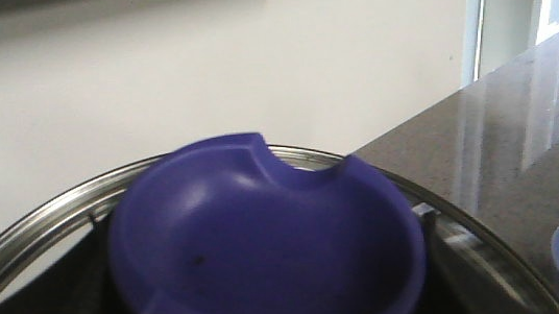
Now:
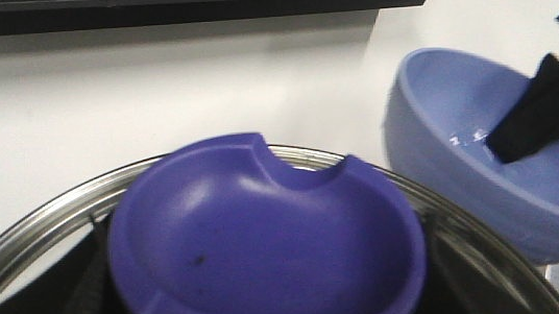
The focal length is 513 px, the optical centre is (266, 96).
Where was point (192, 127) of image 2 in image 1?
[80, 109]
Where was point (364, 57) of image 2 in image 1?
[267, 0]
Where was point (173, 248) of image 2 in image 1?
moved
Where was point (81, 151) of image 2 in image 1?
out of view
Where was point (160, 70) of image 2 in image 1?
[25, 45]
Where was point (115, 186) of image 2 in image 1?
moved
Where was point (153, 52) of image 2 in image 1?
[12, 24]
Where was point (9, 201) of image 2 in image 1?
out of view
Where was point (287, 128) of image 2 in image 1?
[193, 91]
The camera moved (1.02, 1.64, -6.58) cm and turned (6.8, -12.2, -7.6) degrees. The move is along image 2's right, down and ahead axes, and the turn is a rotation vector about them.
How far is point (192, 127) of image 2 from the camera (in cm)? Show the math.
Match in image 1: (80, 109)
Lens distortion: small
With the camera's turn undone = (80, 109) rotated by (-6.8, 12.2, 7.6) degrees = (191, 151)
Parallax in y = 151 - 127 = 24 px
Pixels from centre = 151 - 96 = 55 px
Depth = (focal length * move down - pixels from centre * move ahead) / parallax = (513 * 1.64 - 55 * (-6.58)) / 24 = (841.32 - (-361.9)) / 24 = 1203.22 / 24 = 50.1 cm
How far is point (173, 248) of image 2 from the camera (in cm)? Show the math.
Match in image 1: it moved, so can't triangulate
Depth by eye ≈ 10.9 cm
